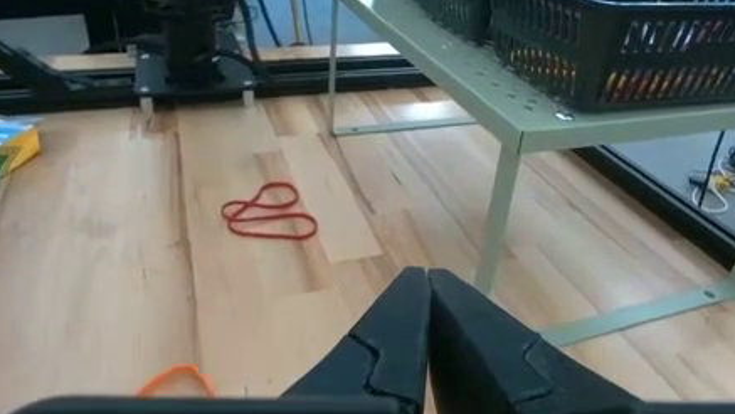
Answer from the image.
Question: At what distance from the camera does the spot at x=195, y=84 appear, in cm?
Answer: About 60.1 cm.

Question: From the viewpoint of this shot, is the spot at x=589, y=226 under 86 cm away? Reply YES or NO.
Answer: YES

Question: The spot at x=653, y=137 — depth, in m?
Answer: Looks like 0.266 m.

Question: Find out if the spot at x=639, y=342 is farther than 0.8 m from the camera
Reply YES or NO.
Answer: NO

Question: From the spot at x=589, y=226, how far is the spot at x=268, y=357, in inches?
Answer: Straight line: 11.3 in.

